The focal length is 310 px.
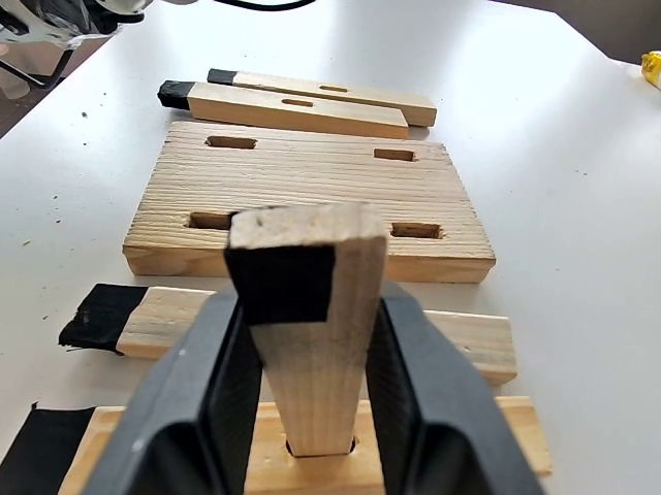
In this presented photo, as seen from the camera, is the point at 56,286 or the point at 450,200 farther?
the point at 450,200

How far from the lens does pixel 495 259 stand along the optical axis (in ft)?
0.680

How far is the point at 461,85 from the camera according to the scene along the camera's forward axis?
0.416 metres

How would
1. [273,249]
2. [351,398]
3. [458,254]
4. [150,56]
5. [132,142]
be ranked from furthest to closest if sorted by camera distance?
[150,56], [132,142], [458,254], [351,398], [273,249]

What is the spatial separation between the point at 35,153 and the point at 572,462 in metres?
0.431

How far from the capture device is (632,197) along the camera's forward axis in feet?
1.012

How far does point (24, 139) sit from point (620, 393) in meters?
0.484

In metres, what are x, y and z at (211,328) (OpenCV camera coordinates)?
(-0.024, 0.014, 0.069)

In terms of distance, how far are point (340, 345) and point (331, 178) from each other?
0.182 metres

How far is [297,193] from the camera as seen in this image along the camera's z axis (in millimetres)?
225

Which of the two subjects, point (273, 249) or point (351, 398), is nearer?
point (273, 249)

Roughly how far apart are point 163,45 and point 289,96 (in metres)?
0.219

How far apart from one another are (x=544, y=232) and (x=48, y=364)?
358mm

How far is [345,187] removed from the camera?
23.4 cm

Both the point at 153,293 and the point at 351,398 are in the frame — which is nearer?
the point at 351,398

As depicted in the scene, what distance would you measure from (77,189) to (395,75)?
0.382m

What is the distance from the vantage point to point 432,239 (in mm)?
211

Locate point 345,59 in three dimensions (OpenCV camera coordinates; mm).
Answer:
(35, -281, 427)

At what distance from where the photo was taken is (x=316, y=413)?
0.099m

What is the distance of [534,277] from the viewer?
23.5 cm

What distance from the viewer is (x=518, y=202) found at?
286 mm

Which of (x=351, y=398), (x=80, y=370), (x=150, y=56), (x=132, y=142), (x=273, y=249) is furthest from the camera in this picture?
(x=150, y=56)

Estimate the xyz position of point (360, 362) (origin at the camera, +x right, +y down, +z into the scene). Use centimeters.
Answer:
(1.1, 2.6, 8.3)
